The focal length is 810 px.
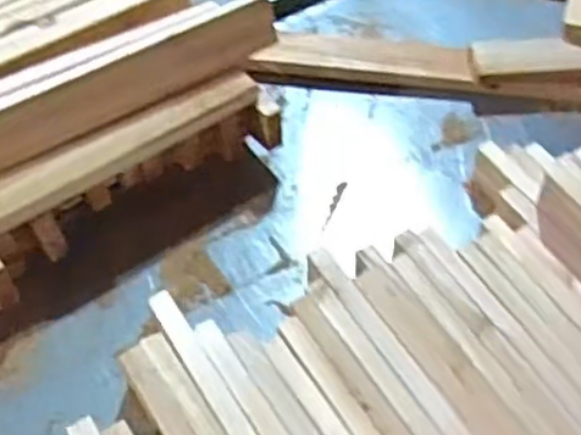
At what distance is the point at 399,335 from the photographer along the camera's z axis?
648 millimetres

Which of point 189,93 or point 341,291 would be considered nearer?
point 341,291

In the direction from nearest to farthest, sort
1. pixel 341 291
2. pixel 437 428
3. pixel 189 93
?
pixel 437 428 → pixel 341 291 → pixel 189 93

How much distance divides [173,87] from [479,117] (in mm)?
329

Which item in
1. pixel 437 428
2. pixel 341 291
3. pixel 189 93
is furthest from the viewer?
pixel 189 93

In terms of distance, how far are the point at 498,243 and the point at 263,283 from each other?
0.216 meters

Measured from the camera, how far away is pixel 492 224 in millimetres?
725

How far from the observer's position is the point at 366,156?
82.7 centimetres

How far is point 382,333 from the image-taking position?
651 mm

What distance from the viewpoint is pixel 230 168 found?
30.81 inches

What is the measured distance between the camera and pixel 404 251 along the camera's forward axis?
27.53 inches

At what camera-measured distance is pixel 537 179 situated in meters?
0.728

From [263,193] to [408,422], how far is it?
0.943 feet

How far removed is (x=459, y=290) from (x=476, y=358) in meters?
0.067

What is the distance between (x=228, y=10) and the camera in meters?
0.763

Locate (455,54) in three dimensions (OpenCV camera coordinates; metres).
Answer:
(0.183, -0.179, 0.869)

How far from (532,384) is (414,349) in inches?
3.82

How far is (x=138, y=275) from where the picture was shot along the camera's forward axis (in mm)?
746

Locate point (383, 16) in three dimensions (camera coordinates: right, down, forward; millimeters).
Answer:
(115, -241, 961)

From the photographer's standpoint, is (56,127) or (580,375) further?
(56,127)

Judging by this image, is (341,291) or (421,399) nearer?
(421,399)

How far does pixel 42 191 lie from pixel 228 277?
17.4 centimetres

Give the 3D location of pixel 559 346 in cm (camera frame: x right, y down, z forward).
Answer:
(22.1, 10.6, 63.9)
